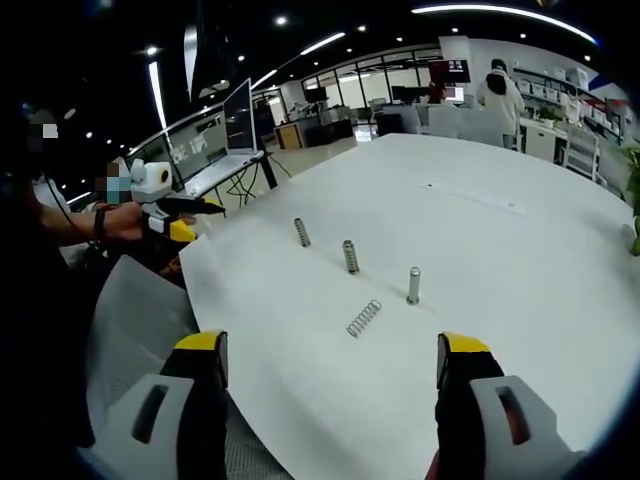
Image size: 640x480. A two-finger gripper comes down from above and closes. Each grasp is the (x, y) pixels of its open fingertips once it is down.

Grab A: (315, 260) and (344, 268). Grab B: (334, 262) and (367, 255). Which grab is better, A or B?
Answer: B

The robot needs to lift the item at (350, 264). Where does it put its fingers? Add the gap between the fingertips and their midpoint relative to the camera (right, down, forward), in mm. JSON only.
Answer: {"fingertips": [[333, 259], [369, 259]], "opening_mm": 55, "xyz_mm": [32, 21, 308]}

